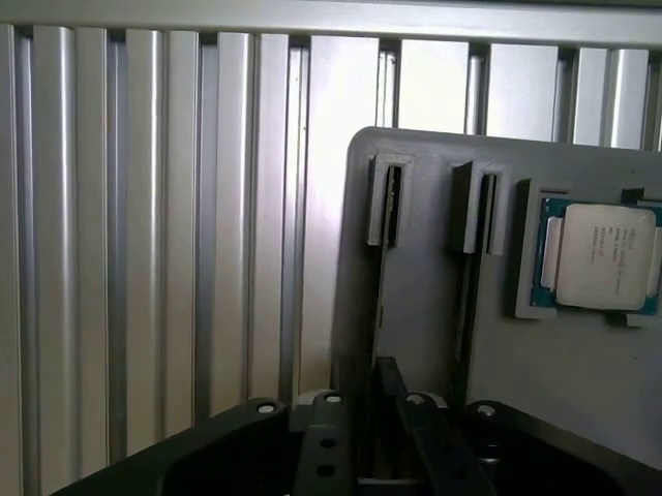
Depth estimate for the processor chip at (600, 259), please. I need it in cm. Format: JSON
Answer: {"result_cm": 16.3}
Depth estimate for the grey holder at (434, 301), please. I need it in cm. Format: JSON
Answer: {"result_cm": 17.7}
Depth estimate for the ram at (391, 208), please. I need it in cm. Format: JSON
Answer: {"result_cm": 15.6}
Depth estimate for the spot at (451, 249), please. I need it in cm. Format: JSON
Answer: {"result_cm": 17.5}
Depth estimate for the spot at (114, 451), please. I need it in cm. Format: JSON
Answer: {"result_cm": 18.3}
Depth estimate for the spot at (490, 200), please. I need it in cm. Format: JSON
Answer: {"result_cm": 14.7}
